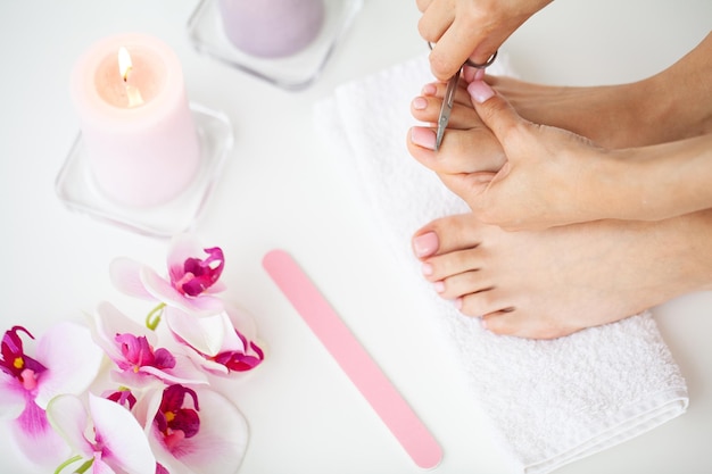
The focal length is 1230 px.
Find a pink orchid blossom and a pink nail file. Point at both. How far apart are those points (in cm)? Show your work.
Pink orchid blossom: pixel (180, 276), depth ≈ 75.0 cm
Pink nail file: pixel (354, 359), depth ≈ 77.8 cm
Difference in the image plane ≈ 11.9 cm
Depth difference = 77.8 - 75.0 = 2.8 cm
Straight-line distance = √(difference in the image plane² + depth difference²) = √(11.9² + 2.8²) = 12.2 cm
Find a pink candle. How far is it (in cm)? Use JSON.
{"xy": [135, 119], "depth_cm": 74.2}
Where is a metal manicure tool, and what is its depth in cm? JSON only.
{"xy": [452, 96], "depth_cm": 74.4}
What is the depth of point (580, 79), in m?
0.86
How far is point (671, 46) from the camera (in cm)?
87.4
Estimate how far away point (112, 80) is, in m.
0.75
